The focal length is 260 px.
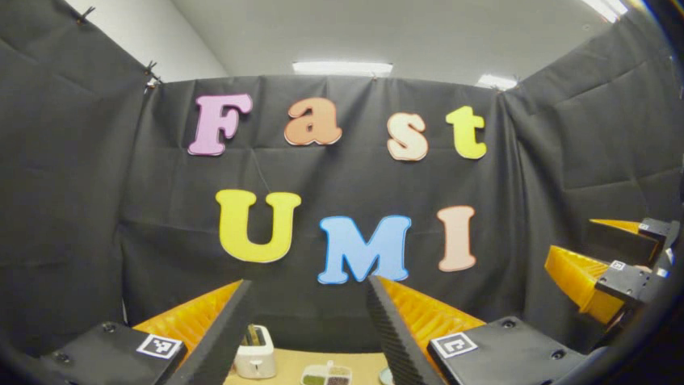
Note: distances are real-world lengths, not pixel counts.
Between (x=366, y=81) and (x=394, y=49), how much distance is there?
2.109 meters

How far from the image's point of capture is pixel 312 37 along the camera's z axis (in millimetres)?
2482

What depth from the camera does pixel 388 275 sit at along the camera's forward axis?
0.968 meters

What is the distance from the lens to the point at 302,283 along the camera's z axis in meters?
0.983

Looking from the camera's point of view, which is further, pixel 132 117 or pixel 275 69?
pixel 275 69

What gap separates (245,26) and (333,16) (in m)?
1.042

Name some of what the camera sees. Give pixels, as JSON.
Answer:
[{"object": "small divided dish", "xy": [326, 377]}]

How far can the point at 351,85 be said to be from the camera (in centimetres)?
108.8

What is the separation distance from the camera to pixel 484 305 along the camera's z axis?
825mm

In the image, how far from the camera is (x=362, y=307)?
3.211 feet

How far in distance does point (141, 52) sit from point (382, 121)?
217.4 cm

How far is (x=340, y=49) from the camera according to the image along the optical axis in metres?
2.707

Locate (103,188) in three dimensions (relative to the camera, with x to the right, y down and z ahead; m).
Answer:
(-1.085, 0.023, 0.810)

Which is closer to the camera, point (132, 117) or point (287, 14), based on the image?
point (132, 117)

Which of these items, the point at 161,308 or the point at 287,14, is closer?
the point at 161,308

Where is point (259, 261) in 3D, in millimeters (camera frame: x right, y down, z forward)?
(-322, 322, 969)

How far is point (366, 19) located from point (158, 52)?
2168mm

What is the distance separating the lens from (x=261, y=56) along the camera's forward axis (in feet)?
9.282
